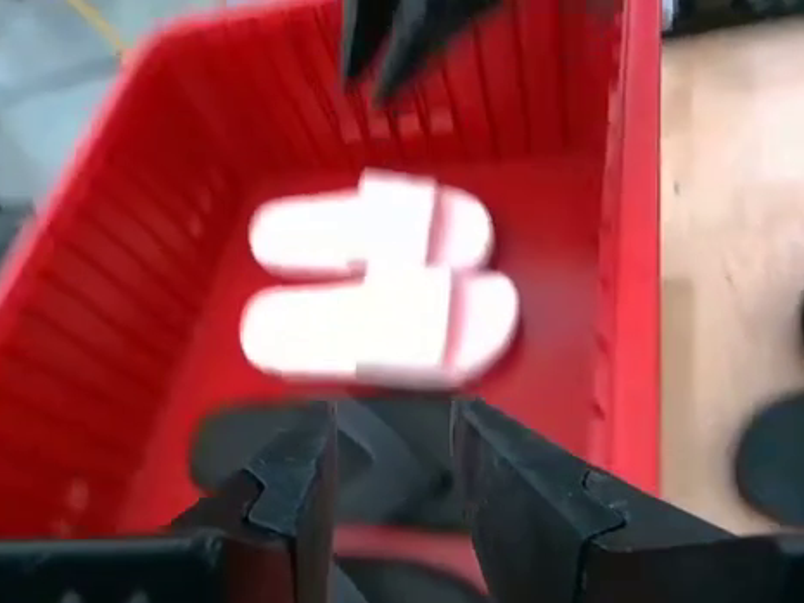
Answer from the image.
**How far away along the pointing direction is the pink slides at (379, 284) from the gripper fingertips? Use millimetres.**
369 millimetres

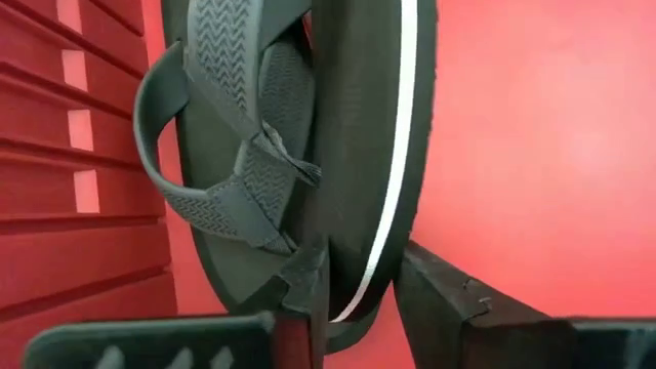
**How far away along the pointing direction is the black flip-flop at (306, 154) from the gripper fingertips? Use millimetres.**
47 millimetres

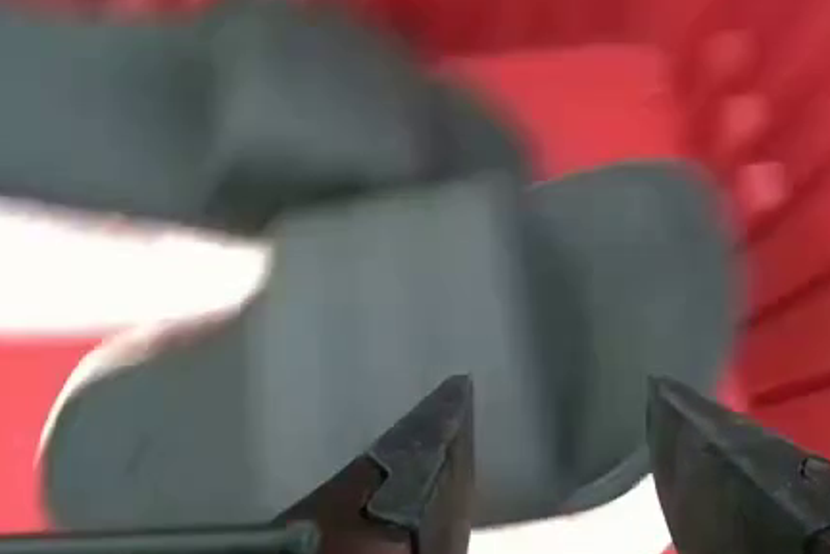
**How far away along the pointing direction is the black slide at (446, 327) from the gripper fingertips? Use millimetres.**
67 millimetres

